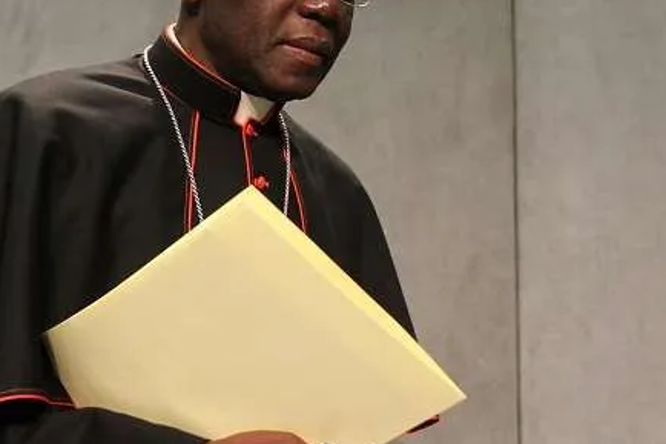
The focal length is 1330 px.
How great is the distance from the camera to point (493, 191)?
333 cm

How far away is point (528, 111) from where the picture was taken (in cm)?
338

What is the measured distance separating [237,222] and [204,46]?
20.8 inches

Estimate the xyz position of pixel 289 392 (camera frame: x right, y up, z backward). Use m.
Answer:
(-0.05, -0.18, -1.46)

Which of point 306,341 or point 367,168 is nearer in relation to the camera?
point 306,341

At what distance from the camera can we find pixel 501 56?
11.1 feet

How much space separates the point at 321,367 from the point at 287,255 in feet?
0.42

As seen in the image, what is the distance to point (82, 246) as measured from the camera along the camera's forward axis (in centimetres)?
166

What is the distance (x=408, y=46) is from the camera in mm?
3380

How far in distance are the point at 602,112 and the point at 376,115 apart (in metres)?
0.56

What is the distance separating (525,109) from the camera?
3376mm

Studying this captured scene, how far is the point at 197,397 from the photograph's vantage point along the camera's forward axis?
1489mm

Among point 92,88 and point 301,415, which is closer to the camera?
point 301,415

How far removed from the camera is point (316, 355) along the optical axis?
1.45 meters

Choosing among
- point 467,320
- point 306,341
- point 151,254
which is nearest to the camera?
point 306,341

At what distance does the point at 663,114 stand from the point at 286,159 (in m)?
1.67

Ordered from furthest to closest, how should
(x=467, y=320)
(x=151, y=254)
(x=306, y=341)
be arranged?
1. (x=467, y=320)
2. (x=151, y=254)
3. (x=306, y=341)

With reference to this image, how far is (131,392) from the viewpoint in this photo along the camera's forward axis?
4.93 ft

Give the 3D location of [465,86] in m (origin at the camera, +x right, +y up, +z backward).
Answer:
(0.33, 0.34, -3.37)

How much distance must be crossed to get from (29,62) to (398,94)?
36.6 inches

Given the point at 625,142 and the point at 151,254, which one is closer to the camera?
the point at 151,254

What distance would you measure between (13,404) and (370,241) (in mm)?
747

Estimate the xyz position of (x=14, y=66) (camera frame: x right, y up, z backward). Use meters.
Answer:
(-0.80, 0.39, -3.28)
